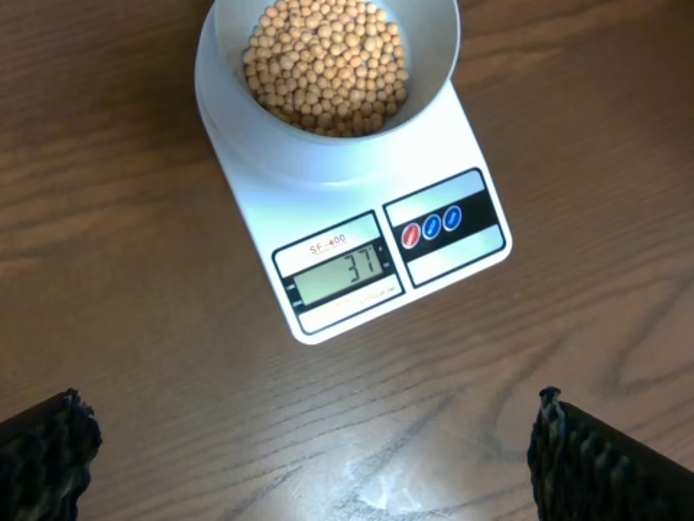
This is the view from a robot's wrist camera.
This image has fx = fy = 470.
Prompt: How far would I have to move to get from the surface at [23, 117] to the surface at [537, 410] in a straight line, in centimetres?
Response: 37.7 centimetres

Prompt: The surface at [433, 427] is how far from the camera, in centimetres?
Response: 30.6 centimetres

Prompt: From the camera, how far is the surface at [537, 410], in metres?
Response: 0.318 metres

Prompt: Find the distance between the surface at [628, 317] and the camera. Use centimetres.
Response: 33.4 centimetres

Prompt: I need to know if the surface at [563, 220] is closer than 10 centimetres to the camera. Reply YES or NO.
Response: NO

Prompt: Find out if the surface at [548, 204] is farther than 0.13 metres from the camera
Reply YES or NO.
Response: YES

